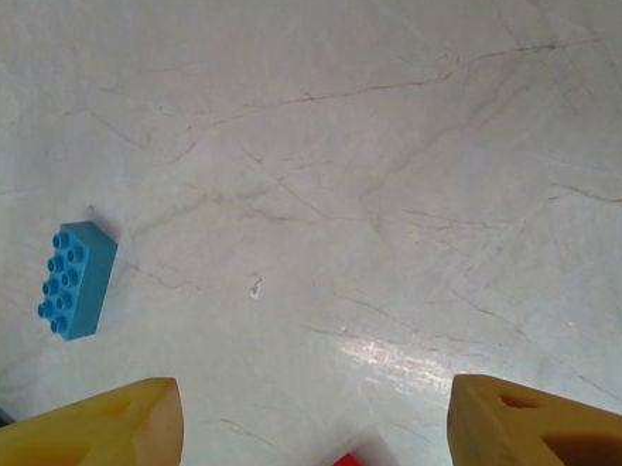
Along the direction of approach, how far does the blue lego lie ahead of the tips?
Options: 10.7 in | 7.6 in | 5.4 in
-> 7.6 in
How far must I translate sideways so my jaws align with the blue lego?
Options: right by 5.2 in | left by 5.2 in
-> left by 5.2 in
